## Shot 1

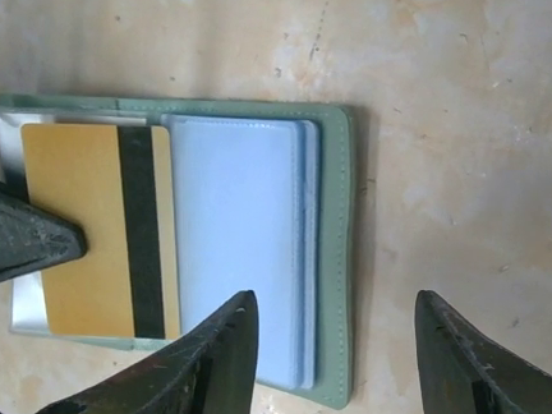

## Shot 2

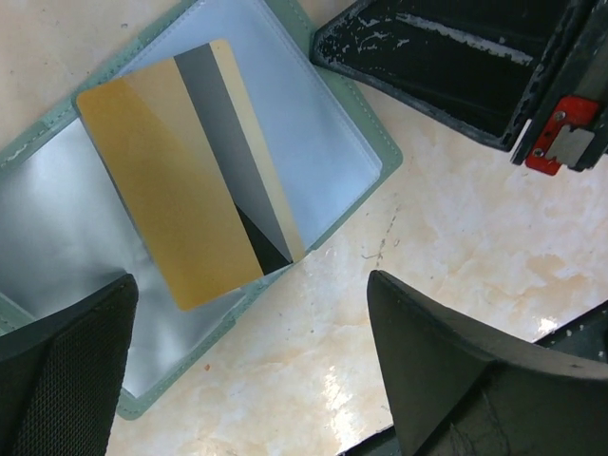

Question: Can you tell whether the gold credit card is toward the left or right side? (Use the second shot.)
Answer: left

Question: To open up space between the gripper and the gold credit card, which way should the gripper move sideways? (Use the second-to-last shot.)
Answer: right

